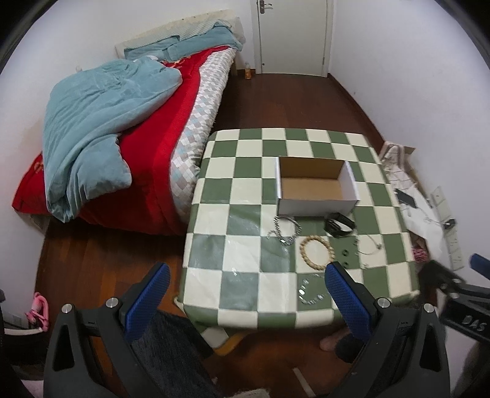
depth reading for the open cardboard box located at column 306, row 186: 461 mm
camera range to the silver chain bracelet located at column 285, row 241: 393 mm
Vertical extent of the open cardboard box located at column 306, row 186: 69 mm
